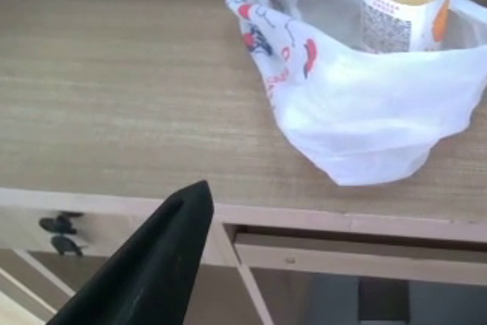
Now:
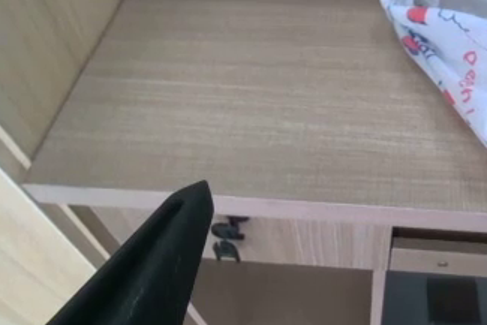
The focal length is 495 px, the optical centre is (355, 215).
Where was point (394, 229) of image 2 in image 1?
[237, 225]
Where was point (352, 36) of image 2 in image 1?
[205, 34]
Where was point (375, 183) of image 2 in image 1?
[188, 178]
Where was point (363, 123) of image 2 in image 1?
[192, 119]
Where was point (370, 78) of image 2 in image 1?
[211, 75]
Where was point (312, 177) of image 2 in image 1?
[128, 172]
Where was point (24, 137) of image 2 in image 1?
out of view
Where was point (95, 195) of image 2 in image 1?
out of view
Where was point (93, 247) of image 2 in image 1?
out of view
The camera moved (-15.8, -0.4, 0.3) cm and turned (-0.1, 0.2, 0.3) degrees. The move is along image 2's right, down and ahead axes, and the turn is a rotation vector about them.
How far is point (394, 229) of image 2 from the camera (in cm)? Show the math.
Same point in image 1: (237, 225)
Lens distortion: small
With the camera's turn undone = (237, 225) rotated by (0.1, -0.2, -0.3) degrees = (235, 225)
Shift in x = 235 − 394 = -159 px
Pixels from centre = 235 − 355 = -120 px
Depth = (focal length × move right − pixels from centre × move ahead) ÷ shift = (495 × (-15.8) − (-120) × 0.3) ÷ (-159) = (-7821 − (-36)) ÷ (-159) = -7785 ÷ (-159) = 49.0 cm
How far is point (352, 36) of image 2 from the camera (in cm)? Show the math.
Same point in image 1: (205, 34)
Lens distortion: small
With the camera's turn undone = (205, 34) rotated by (0.1, -0.2, -0.3) degrees = (202, 34)
Shift in x = 202 − 352 = -150 px
Pixels from centre = 202 − 355 = -153 px
Depth = (focal length × move right − pixels from centre × move ahead) ÷ shift = (495 × (-15.8) − (-153) × 0.3) ÷ (-150) = (-7821 − (-45.9)) ÷ (-150) = -7775.1 ÷ (-150) = 51.8 cm
